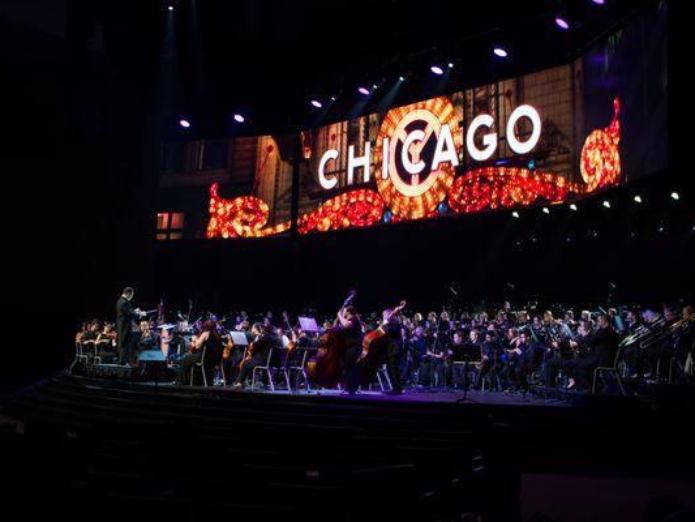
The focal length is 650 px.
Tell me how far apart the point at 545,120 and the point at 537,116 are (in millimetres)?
220

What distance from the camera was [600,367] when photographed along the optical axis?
954cm

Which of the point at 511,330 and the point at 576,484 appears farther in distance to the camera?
the point at 511,330

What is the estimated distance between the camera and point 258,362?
10674mm

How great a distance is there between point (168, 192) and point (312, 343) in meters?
8.58

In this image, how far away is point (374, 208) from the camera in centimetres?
1595

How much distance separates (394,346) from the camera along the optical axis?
35.0 ft

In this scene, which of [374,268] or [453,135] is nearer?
[453,135]

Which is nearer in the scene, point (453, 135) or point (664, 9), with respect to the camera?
point (664, 9)

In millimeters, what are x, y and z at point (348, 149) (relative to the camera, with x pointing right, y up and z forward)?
(32, 2864, 16719)

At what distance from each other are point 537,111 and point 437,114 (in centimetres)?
259

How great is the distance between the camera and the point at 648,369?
12094mm

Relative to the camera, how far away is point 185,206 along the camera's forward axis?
18.8 metres

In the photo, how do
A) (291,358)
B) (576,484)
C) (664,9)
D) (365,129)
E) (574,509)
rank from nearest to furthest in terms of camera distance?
1. (574,509)
2. (576,484)
3. (664,9)
4. (291,358)
5. (365,129)

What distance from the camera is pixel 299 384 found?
12921 millimetres

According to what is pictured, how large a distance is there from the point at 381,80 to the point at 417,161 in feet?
9.11

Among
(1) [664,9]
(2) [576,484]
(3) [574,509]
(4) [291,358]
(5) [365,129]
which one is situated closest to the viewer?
(3) [574,509]

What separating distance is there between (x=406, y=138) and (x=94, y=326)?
8326mm

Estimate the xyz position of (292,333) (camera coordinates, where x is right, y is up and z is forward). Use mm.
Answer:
(-1056, -1394, 12555)

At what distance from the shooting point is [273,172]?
18218 mm

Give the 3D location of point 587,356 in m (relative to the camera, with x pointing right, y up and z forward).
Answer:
(3.72, -1.48, 10.06)

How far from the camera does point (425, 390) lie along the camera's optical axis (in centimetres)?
1254

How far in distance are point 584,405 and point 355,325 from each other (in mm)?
3519
